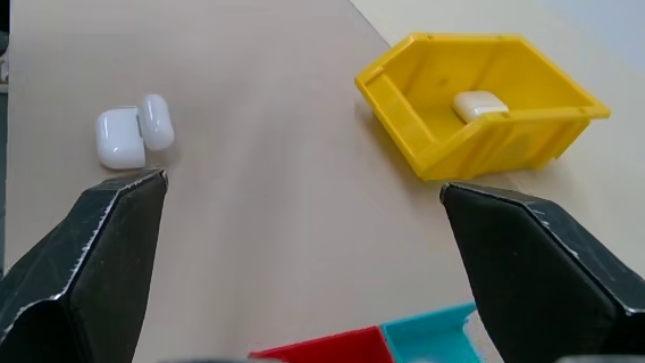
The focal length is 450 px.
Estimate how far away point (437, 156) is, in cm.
33.3
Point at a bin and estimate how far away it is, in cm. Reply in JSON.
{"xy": [424, 141], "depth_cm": 33.9}
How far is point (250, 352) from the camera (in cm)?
23.5
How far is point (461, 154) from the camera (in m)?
0.340
